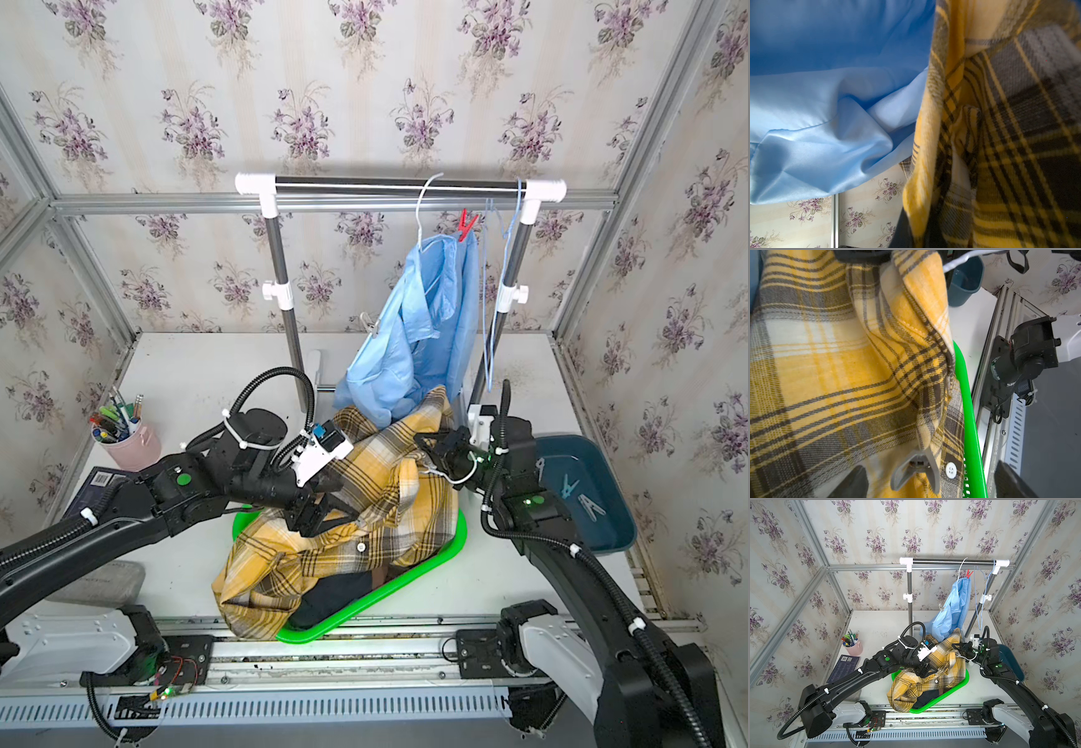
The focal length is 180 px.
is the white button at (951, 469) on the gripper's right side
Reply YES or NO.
YES
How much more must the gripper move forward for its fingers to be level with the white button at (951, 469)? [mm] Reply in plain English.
Around 52 mm to go.
